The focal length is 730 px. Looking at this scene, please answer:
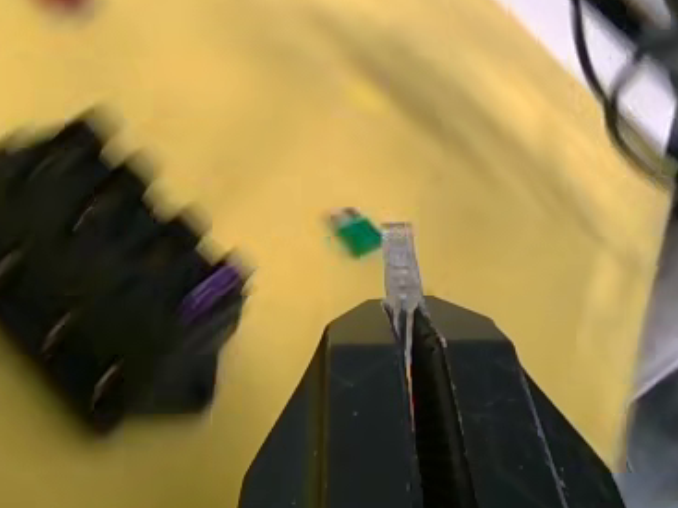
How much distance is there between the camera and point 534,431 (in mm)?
67

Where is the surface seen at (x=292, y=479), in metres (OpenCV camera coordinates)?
(-0.004, 0.020, 0.064)

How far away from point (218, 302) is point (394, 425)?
107mm

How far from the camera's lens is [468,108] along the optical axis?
36.7 centimetres

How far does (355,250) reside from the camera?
0.813 feet

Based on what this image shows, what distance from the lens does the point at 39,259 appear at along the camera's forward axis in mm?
153

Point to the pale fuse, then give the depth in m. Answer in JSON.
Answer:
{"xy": [396, 261], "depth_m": 0.109}

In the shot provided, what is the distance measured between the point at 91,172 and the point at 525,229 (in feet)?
0.705

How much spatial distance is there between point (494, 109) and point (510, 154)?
34 mm

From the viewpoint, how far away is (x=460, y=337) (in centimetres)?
7.8

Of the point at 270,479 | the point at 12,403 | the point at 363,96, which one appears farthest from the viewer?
the point at 363,96

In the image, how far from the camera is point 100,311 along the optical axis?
0.500 feet

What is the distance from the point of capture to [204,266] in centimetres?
16.9

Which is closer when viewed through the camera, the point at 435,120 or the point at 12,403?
the point at 12,403

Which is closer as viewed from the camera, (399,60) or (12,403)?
(12,403)

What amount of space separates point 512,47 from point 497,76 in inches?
2.34

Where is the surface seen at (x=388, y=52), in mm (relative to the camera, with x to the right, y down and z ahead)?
(24, -99, 355)

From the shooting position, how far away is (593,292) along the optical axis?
328 mm
